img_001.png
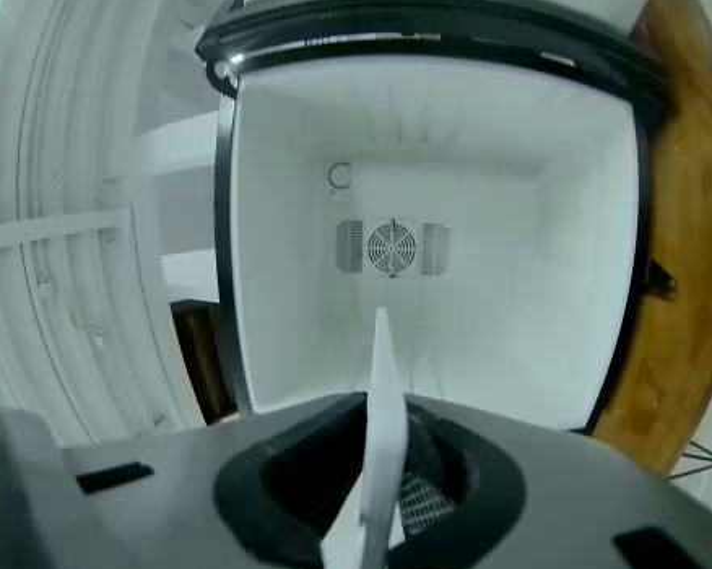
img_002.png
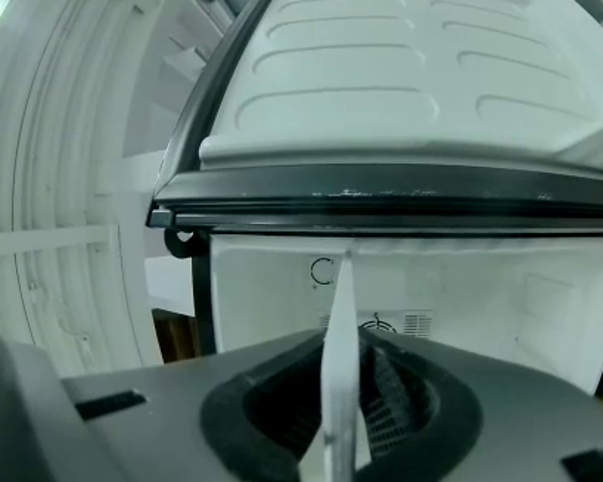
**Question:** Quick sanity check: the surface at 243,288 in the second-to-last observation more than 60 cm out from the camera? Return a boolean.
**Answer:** false

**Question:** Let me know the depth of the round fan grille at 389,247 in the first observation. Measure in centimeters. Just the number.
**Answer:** 41.8

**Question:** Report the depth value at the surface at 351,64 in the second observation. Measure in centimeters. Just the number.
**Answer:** 14.8

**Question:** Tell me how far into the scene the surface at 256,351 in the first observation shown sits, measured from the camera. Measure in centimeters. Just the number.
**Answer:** 28.4

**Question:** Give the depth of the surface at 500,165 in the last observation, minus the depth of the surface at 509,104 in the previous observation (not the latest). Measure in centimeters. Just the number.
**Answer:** -10.7

